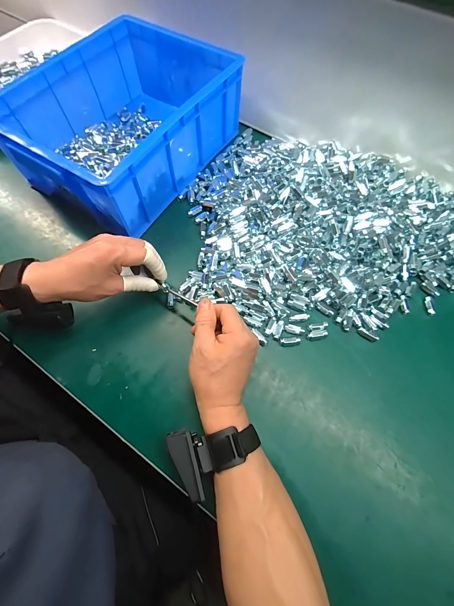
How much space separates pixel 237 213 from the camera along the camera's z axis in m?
0.444

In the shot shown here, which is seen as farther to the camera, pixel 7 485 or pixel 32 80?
pixel 32 80

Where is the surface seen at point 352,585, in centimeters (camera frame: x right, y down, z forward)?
(13.0, 29.3, 29.2)

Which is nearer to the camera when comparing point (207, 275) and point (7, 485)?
point (7, 485)

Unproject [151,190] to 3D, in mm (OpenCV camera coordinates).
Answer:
(-118, -175, 440)

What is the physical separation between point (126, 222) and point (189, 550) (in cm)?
46.3

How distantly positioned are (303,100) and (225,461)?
564 mm

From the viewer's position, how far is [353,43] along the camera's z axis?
38.7cm

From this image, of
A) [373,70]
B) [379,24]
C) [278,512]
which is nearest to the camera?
[278,512]

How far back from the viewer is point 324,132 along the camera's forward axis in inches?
19.70

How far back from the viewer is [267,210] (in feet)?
1.453

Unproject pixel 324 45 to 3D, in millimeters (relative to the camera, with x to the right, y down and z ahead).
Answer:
(142, -376, 411)

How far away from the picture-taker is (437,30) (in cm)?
33.4

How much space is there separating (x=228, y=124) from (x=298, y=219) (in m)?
0.255

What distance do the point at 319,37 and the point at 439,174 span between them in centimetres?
27.3

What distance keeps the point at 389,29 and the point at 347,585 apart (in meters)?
0.644

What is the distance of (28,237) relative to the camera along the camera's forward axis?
1.566 feet

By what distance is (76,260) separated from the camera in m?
0.326

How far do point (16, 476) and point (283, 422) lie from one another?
298mm

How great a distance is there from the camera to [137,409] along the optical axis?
359 millimetres

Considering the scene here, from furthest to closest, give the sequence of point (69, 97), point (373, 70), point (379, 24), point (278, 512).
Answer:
point (69, 97) > point (373, 70) > point (379, 24) > point (278, 512)

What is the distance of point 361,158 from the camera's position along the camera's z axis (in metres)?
0.472
